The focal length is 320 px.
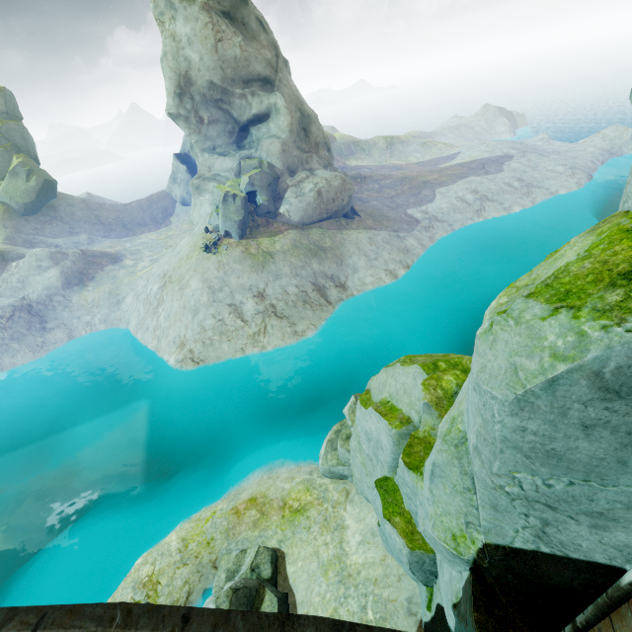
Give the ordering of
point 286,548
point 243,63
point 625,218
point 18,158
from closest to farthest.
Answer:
point 625,218 < point 286,548 < point 243,63 < point 18,158

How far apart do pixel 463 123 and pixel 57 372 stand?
3622 inches

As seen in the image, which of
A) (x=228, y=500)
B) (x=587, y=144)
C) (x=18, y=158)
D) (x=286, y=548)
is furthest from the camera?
(x=587, y=144)

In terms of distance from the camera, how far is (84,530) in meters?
17.8

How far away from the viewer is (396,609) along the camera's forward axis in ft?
32.9

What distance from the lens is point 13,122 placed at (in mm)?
46656

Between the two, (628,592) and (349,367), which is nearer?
(628,592)

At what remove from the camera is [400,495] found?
9727mm

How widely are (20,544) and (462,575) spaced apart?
2974 centimetres

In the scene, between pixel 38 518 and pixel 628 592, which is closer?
pixel 628 592

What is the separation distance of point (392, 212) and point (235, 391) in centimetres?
2737

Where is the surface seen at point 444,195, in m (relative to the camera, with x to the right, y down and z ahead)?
(16.58, -15.56, 40.66)

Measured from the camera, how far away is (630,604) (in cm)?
234

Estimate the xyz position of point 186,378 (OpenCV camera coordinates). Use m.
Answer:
(-10.52, 5.08, 25.61)

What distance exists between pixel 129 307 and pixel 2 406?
13.4 m

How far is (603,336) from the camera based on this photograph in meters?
2.11

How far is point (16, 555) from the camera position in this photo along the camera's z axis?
2080cm

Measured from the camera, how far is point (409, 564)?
350 inches

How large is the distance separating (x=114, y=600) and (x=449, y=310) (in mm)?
28441

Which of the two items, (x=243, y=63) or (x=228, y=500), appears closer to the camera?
(x=228, y=500)

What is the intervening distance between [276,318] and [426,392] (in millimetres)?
21167

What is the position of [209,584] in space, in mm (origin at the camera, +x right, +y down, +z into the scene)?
(-4606, 11633, 13711)

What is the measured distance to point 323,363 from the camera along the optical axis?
2564cm
